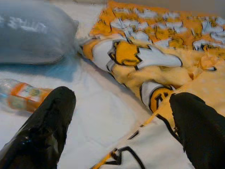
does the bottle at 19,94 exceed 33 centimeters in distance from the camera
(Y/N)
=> N
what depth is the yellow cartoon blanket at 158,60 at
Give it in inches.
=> approximately 12.9 inches
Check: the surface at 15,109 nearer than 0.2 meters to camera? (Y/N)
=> N
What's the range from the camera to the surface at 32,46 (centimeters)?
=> approximately 32.1 centimeters
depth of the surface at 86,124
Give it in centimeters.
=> approximately 27.7 centimeters
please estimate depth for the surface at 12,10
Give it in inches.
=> approximately 12.7 inches
